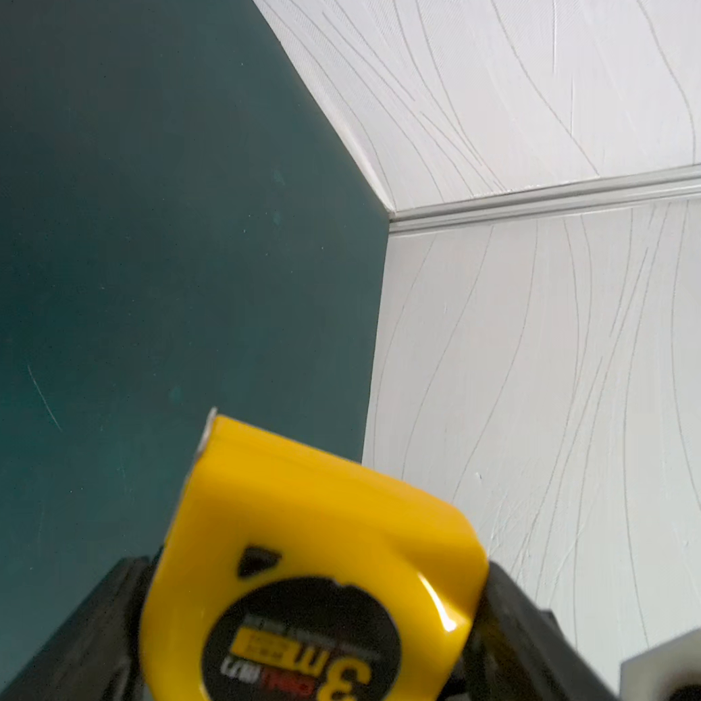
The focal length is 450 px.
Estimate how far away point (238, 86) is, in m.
0.429
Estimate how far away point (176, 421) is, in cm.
35.9
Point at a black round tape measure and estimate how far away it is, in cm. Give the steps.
Position in the image: (302, 645)
Edges: (202, 658), (399, 658)
Apparent span = 399 − 202 = 197 px
True span ≈ 3.4 cm
Distance from the camera = focal length × true span ÷ apparent span = 450 × 3.4 ÷ 197 = 7.8 cm
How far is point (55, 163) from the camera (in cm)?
28.2
